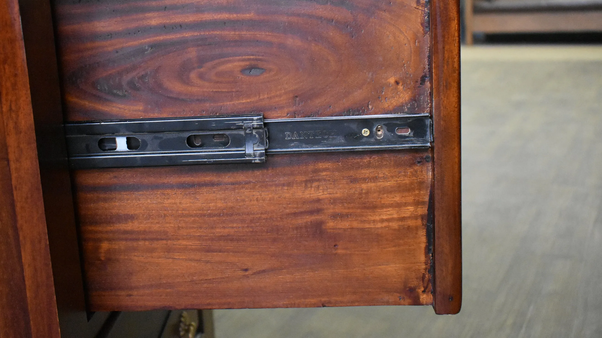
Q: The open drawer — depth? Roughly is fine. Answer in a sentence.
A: It's about 74 cm away.
